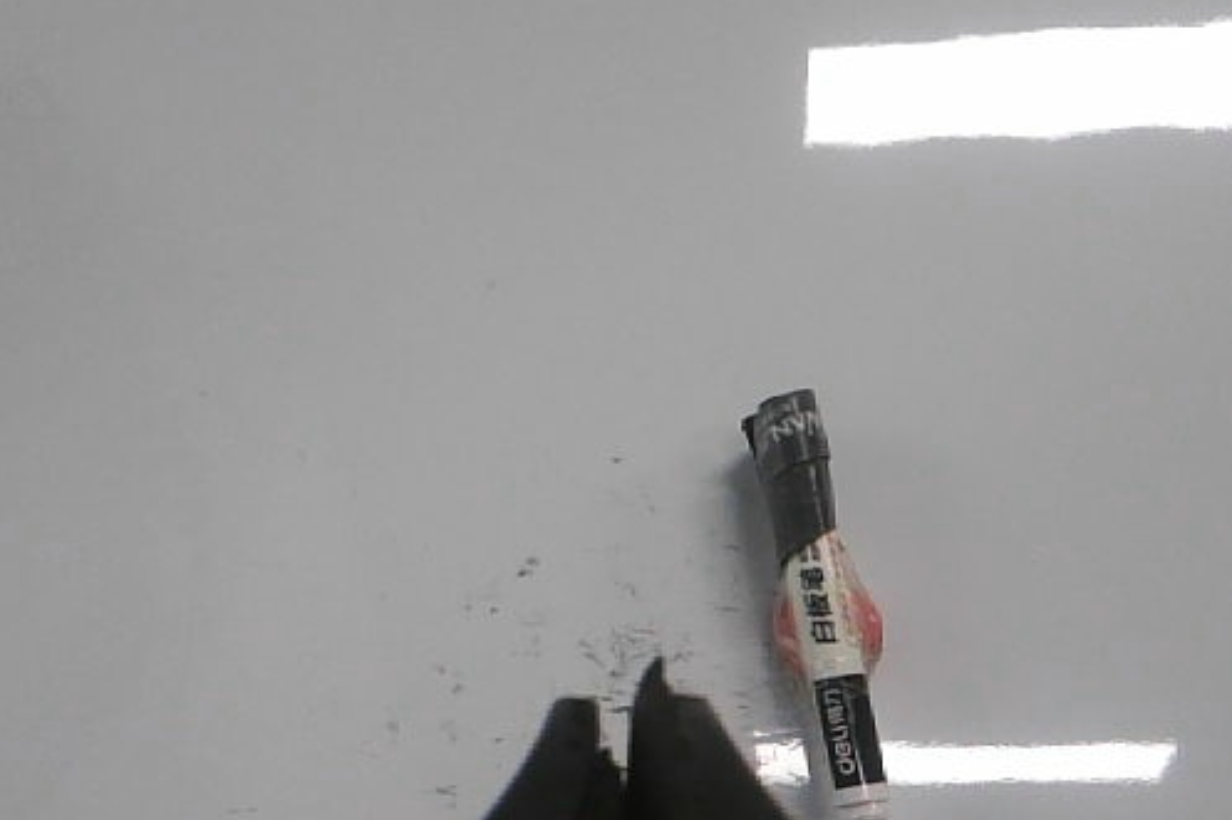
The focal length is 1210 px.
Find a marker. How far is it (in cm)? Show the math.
Pixel: (824, 613)
Endpoints: (792, 666), (880, 639)
Span in the image = sqrt((880 - 792)^2 + (666 - 639)^2) = 92 px
Real span ≈ 2.5 cm
Depth = focal length * real span / span in the image = 1210 * 2.5 / 92 = 32.9 cm
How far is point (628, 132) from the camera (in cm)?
38.7
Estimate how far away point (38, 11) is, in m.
0.41
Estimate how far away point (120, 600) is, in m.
0.35
